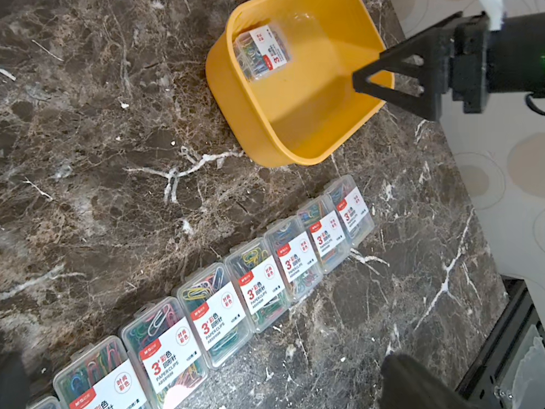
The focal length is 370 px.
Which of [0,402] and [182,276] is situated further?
[182,276]

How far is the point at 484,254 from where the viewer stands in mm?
704

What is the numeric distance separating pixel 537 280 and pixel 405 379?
796 mm

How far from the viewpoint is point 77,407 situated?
242mm

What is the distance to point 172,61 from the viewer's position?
13.96 inches

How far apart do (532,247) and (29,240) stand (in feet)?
2.609

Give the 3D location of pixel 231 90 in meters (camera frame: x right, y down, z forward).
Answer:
(-0.042, -0.104, 0.350)

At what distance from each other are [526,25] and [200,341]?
0.345 m

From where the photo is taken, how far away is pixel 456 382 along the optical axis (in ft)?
1.931

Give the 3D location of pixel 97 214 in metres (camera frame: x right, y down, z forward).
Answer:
(-0.147, 0.008, 0.289)

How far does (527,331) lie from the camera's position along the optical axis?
0.743 metres

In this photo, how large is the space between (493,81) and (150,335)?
335 mm

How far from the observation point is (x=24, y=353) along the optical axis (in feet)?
0.802

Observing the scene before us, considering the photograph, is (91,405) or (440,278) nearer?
(91,405)

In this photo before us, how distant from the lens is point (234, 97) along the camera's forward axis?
0.352 meters

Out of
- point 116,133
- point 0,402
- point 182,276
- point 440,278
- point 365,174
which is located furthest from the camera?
point 440,278

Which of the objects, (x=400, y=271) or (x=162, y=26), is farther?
(x=400, y=271)

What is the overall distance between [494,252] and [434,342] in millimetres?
310

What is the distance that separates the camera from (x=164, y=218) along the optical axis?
12.92 inches

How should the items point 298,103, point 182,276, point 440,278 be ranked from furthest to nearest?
point 440,278
point 298,103
point 182,276

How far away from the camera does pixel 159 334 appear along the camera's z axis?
0.291 m

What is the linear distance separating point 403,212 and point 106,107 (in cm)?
43.4

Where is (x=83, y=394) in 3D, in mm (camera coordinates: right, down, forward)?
(-131, 122, 246)
